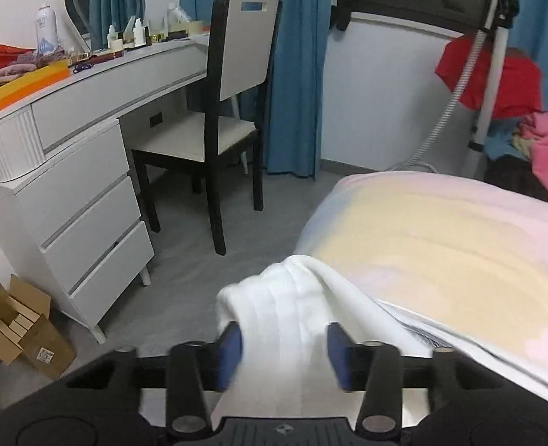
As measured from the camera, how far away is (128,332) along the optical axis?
1.038 meters

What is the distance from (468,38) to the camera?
36.60 inches

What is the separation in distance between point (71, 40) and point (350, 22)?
125.7cm

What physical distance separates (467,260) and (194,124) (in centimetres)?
127.6

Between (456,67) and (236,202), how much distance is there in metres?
1.213

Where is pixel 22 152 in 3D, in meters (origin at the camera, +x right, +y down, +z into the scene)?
(-0.593, -0.182, 0.585)

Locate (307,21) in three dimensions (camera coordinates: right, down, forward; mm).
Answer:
(145, -956, 1318)

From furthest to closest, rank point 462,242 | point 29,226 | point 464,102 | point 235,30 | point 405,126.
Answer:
point 405,126 > point 464,102 > point 235,30 > point 29,226 > point 462,242

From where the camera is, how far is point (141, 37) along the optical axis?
111.7 centimetres

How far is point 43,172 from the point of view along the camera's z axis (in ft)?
2.098

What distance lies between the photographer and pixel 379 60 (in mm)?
1412

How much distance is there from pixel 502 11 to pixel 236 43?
84.2 centimetres

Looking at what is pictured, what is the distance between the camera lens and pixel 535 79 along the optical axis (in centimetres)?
84.3

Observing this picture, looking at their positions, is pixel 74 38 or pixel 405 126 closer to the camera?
pixel 74 38

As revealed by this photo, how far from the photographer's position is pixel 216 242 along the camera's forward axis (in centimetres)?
131.5

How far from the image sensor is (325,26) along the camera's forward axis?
1.327 metres

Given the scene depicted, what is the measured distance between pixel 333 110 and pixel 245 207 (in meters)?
0.701

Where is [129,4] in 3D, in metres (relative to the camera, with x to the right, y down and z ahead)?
(-0.652, -0.993, 1.112)

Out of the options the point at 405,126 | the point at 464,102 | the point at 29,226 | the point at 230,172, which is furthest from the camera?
the point at 230,172

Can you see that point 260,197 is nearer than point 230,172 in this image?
Yes

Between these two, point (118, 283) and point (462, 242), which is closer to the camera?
point (462, 242)

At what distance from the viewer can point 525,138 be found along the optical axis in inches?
40.98

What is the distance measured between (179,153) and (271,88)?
698 mm
